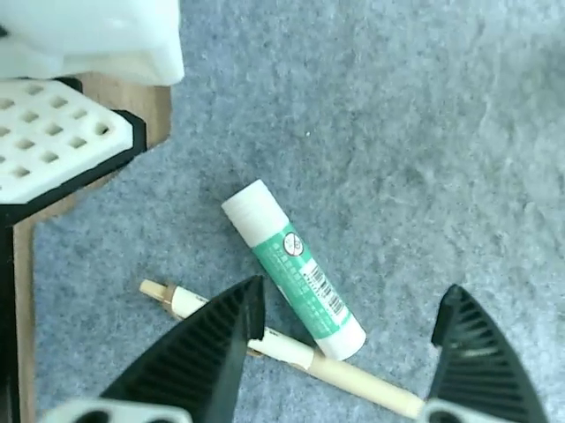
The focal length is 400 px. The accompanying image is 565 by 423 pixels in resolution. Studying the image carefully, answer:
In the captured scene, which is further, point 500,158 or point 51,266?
point 500,158

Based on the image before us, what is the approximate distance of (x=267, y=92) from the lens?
0.171 m

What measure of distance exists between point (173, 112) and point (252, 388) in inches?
4.81

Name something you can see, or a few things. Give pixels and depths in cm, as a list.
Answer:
- beige pen (292,352): 16.7 cm
- wooden board (157,113): 16.5 cm

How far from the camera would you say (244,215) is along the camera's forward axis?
15.5 centimetres

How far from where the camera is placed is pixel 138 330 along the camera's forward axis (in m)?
0.164

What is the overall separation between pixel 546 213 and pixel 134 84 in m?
0.202

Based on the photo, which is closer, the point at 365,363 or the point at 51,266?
the point at 51,266

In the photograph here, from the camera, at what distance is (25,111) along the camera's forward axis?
142 millimetres

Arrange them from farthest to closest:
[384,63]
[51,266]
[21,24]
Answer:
[384,63], [51,266], [21,24]

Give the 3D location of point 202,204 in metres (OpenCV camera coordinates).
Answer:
(-0.038, -0.003, 0.167)

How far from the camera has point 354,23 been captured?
179 millimetres

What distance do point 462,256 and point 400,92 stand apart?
0.083m

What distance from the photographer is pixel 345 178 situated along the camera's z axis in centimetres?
17.8

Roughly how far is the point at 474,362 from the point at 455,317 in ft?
0.053

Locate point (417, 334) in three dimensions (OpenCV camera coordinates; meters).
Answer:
(0.058, 0.057, 0.187)

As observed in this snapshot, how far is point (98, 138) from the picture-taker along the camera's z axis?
14.5 cm

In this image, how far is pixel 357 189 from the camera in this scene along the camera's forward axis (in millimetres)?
180
